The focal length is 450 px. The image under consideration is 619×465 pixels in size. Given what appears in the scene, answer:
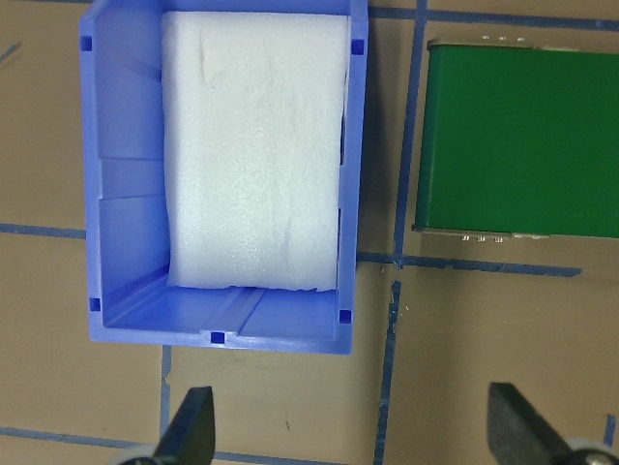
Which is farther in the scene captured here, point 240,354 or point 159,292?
point 240,354

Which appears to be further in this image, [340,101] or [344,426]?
[344,426]

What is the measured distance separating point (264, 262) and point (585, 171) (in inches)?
11.37

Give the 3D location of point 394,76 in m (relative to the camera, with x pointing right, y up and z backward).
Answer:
(0.079, 0.153, -0.435)

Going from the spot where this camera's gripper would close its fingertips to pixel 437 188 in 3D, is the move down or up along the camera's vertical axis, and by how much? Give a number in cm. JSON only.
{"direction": "up", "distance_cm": 9.6}

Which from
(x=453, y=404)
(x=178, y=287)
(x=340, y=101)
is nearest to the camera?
(x=340, y=101)

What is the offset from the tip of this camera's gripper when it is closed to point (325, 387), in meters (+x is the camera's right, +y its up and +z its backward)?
(0.002, -0.108, -0.322)

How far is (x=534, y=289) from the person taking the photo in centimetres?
45.6

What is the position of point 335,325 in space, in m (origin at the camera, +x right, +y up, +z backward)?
(0.018, -0.070, -0.344)

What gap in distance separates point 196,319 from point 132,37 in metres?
0.236

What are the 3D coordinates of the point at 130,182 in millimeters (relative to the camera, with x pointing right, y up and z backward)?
(-150, 43, -370)

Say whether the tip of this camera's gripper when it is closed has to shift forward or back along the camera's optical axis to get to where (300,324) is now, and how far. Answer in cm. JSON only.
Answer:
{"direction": "forward", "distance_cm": 20.4}

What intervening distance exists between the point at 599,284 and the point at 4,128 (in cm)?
63.2

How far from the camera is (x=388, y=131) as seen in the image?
0.442 meters

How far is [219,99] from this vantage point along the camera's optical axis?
0.416 meters

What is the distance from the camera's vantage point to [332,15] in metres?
0.406

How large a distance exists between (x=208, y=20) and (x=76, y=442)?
0.476 m

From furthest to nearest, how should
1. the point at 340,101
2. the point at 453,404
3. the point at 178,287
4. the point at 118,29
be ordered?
1. the point at 453,404
2. the point at 178,287
3. the point at 340,101
4. the point at 118,29

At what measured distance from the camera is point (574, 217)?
372 mm

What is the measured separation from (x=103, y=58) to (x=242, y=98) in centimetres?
12.5

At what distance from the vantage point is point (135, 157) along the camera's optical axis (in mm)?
380

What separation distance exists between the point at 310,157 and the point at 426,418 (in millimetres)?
302

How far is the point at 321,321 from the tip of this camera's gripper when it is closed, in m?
0.212

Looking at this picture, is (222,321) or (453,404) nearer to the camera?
(222,321)

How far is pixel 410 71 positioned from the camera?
43.3 centimetres

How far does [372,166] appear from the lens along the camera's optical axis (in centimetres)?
44.7

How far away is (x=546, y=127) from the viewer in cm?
36.5
